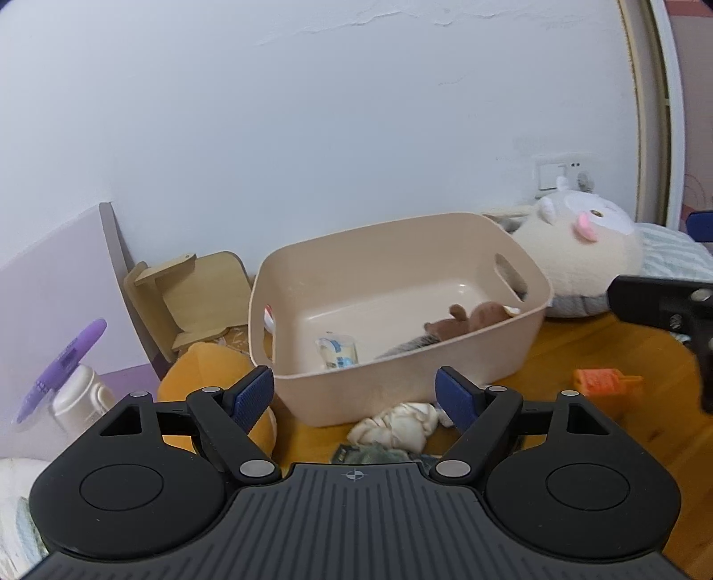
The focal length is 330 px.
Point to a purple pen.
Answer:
(62, 363)

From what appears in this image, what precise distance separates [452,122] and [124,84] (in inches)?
22.90

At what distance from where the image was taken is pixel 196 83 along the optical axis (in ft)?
1.35

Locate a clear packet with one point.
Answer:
[337, 353]

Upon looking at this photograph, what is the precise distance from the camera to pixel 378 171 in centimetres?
53.1

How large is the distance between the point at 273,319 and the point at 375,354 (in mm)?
129

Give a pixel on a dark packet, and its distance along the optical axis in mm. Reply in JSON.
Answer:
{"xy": [374, 452], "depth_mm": 267}

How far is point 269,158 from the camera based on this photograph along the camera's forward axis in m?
0.49

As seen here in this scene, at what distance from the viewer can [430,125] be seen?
504mm

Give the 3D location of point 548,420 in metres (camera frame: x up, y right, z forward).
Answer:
(-0.037, 0.058, 0.082)

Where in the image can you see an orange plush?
[210,379]

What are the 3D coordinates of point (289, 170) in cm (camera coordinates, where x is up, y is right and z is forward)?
(20.7, -10.4, 50.9)

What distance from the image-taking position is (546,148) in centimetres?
54.3

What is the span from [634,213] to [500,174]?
490 millimetres

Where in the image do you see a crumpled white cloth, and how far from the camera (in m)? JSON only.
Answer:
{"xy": [397, 424], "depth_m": 0.282}

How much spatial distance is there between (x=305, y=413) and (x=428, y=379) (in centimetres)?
11.8

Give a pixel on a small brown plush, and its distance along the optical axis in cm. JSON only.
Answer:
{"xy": [463, 324], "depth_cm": 35.5}

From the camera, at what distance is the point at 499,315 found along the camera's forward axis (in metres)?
0.33

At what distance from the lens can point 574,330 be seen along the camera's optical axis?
38.2 centimetres

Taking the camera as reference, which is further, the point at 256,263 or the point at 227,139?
the point at 256,263

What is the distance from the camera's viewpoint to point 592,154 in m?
0.56

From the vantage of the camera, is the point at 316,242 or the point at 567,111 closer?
the point at 316,242
